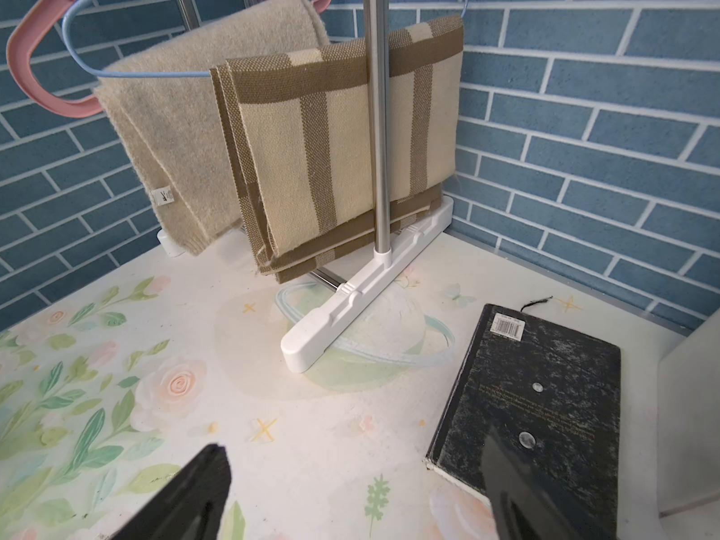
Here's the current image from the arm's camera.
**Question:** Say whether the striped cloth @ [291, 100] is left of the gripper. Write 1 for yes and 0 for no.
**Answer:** 1

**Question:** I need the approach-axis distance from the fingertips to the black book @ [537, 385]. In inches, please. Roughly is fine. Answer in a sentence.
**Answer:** Along the gripper's pointing direction, the black book @ [537, 385] lies ahead of the fingertips by 7 in.

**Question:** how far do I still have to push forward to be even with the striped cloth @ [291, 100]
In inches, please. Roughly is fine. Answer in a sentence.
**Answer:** Looking down the gripper's axis, the fingertips are behind the striped cloth @ [291, 100] by 10 in.

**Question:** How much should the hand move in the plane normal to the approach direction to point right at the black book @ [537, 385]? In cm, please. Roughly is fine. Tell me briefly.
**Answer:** It's 20 cm to the right and 16 cm down.

